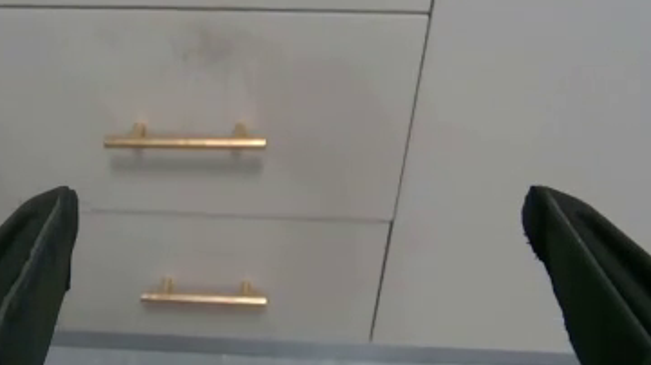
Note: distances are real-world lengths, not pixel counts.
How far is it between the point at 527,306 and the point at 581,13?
0.39 meters

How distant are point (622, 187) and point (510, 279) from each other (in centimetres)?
16.4

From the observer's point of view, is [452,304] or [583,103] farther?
[452,304]

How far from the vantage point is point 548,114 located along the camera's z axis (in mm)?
552

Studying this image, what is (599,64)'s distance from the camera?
51.8cm

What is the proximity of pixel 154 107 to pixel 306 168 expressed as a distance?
157mm

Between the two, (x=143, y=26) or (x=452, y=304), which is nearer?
(x=143, y=26)

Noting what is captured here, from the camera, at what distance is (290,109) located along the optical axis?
540 mm

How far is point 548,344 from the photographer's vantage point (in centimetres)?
81.5

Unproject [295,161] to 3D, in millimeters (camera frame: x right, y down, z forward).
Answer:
(-30, -20, 581)

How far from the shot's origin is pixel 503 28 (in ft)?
1.62

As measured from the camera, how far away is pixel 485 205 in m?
0.63

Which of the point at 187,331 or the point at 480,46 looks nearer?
the point at 480,46

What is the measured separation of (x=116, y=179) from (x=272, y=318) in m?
0.29

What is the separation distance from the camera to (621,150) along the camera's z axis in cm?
58.1

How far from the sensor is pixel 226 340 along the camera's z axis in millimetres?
822

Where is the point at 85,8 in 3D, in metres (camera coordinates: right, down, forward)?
(-0.195, -0.142, 0.472)

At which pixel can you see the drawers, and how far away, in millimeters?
[187,107], 535 millimeters
